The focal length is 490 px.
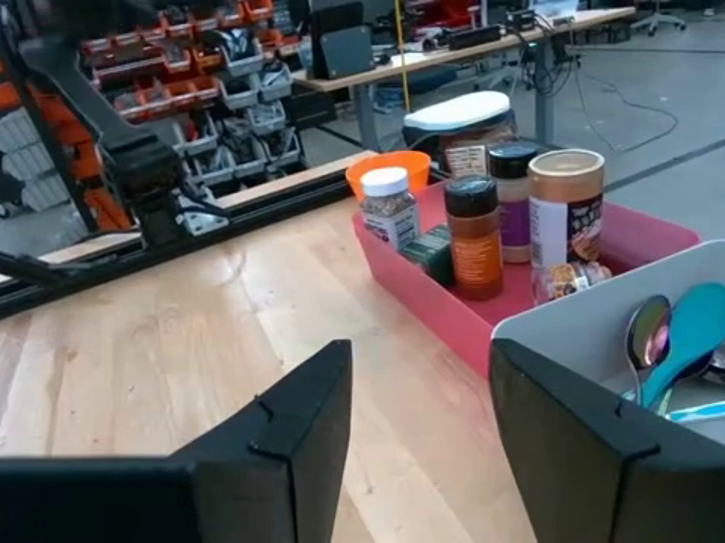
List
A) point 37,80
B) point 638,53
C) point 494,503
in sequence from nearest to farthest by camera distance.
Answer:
point 494,503, point 37,80, point 638,53

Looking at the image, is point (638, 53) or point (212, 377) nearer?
point (212, 377)

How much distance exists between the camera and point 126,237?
71.9 cm

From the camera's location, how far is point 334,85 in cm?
219.7

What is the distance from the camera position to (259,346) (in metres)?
0.453

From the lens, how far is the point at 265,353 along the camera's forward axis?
44.0 cm

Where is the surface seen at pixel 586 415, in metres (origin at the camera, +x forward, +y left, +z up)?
(0.068, -0.032, -0.020)

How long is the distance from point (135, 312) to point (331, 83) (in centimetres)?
189.1

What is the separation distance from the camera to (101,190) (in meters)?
2.597

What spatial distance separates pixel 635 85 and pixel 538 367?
472.9 centimetres

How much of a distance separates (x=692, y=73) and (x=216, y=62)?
3.911m

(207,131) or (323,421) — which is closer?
(323,421)

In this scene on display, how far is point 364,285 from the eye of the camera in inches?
20.03

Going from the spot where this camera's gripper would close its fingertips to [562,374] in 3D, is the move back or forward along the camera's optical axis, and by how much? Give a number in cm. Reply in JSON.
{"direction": "back", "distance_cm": 2.6}

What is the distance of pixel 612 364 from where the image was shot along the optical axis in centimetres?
32.5

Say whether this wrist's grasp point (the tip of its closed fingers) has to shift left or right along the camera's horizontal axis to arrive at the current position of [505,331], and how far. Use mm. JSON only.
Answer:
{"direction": "right", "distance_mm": 71}

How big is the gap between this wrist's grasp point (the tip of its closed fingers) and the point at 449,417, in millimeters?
247

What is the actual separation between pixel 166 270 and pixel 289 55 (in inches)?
78.15

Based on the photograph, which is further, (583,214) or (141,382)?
(141,382)

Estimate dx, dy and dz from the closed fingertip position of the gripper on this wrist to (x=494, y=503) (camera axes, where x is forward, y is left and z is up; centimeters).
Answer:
(16.6, -6.3, -11.4)

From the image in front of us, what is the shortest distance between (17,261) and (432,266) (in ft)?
1.661

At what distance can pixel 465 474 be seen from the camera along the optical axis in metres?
0.295

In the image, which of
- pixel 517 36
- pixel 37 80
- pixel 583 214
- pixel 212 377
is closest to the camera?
pixel 583 214

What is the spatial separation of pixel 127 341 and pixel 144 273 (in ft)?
0.522

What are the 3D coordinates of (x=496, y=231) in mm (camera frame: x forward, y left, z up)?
(416, -115, 34)

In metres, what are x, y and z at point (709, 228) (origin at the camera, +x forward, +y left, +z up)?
(1.997, -1.456, 0.180)

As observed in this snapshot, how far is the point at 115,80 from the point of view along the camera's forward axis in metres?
2.066
